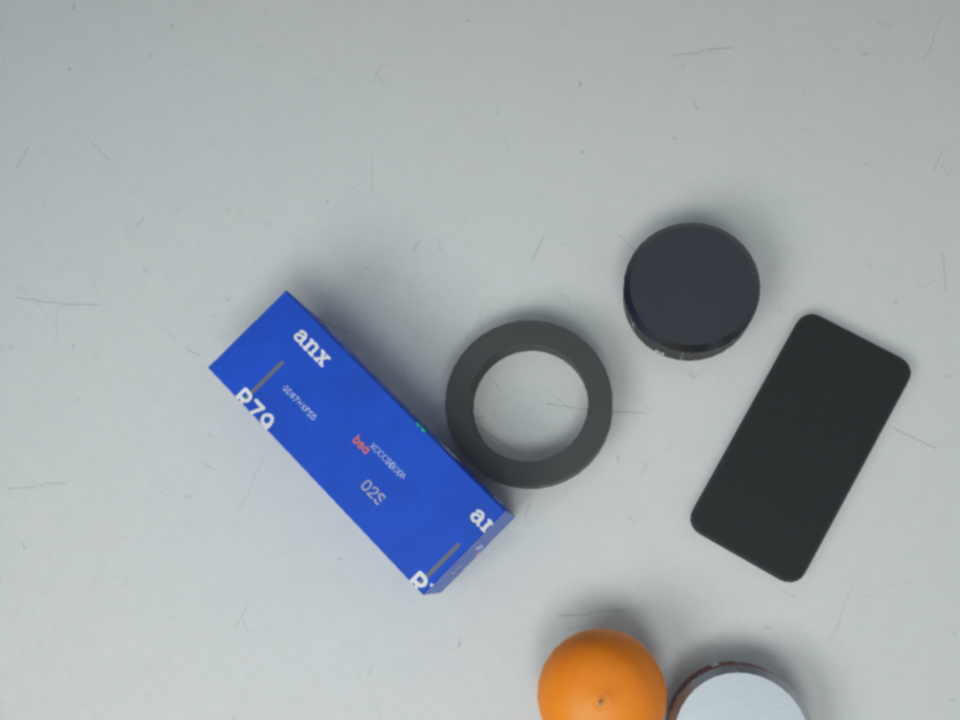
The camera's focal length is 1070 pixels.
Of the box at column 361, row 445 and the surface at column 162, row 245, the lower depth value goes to the box at column 361, row 445.
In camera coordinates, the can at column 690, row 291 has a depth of 67.1 cm.
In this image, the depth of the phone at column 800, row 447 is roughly 67.1 cm.
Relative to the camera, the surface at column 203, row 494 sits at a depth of 72.0 cm.
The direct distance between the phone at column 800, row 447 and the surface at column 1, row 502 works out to 53.5 cm.
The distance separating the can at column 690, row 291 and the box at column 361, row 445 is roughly 22.6 cm.
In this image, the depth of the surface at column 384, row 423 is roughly 64.3 cm.
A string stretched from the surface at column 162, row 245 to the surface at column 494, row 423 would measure 27.0 cm.
